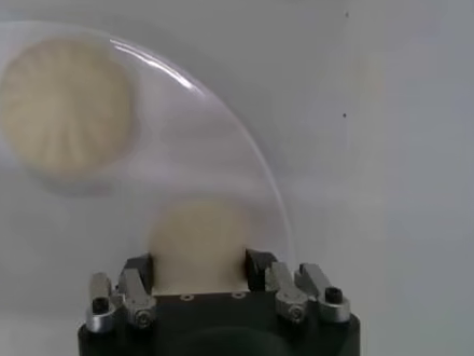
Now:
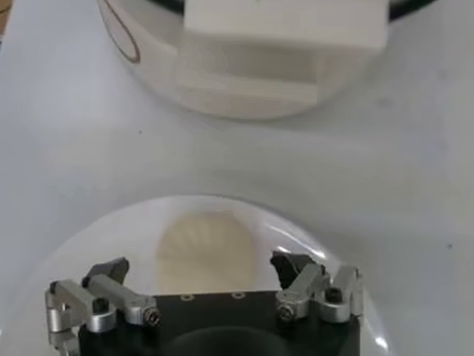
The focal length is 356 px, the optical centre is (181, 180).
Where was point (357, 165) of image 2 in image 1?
[264, 25]
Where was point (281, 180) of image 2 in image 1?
[178, 32]
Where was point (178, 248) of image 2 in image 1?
[41, 95]
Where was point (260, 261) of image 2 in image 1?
[147, 117]
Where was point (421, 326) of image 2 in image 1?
[318, 197]
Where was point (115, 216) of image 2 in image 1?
out of view
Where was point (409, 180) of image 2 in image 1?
[317, 47]
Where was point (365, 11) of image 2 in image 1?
out of view
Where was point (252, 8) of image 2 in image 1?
out of view
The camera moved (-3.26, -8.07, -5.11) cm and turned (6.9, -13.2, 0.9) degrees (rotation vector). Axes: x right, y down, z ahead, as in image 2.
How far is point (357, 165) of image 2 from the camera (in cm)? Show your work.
Same point in image 1: (264, 25)
Lens distortion: small
With the camera's turn undone = (264, 25) rotated by (-6.9, 13.2, -0.9) degrees = (349, 61)
Disparity in y = 61 - 165 = -104 px
Pixels from centre = 61 - 180 = -119 px
Depth = (focal length × move down - pixels from centre × move ahead) / disparity = (356 × (-8.07) - (-119) × (-5.11)) / (-104) = (-2872.92 - 608.09) / (-104) = -3481.01 / (-104) = 33.5 cm
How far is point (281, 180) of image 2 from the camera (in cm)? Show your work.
Same point in image 1: (178, 32)
Lens distortion: small
With the camera's turn undone = (178, 32) rotated by (-6.9, 13.2, -0.9) degrees = (258, 77)
Disparity in y = 77 - 180 = -103 px
Pixels from centre = 77 - 180 = -103 px
Depth = (focal length × move down - pixels from centre × move ahead) / disparity = (356 × (-8.07) - (-103) × (-5.11)) / (-103) = (-2872.92 - 526.33) / (-103) = -3399.25 / (-103) = 33.0 cm
